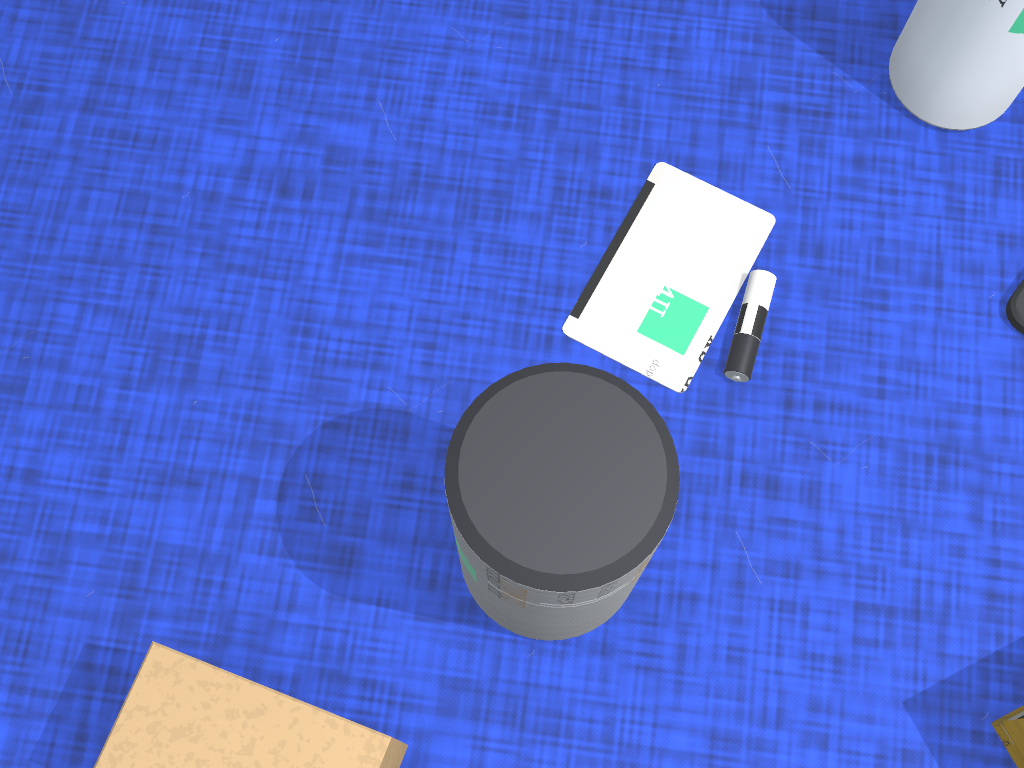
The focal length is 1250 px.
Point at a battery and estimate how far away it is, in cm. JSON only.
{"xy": [750, 326], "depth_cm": 47.9}
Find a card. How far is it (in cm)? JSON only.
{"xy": [669, 276], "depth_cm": 49.6}
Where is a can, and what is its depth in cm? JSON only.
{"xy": [558, 496], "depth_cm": 34.4}
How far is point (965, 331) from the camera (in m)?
0.49
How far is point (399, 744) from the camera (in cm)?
40.9
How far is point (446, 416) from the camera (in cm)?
47.8
